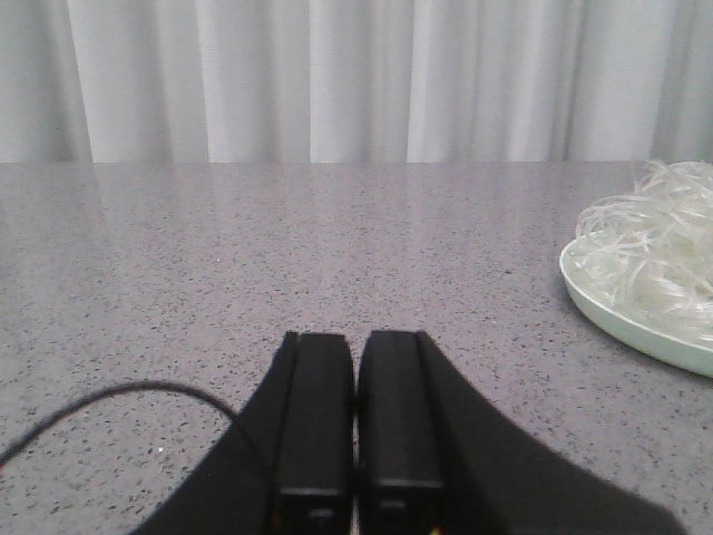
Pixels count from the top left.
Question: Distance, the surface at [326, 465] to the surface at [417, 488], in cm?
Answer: 1.3

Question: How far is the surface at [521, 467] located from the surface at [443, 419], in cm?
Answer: 1.5

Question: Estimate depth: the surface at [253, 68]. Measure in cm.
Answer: 68.8

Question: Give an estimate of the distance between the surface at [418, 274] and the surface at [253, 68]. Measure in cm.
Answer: 42.6

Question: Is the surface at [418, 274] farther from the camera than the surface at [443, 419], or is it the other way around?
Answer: surface at [418, 274]

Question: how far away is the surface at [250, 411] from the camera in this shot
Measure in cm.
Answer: 8.5

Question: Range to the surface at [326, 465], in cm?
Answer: 7.6

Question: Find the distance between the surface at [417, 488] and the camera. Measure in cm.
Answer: 7.5

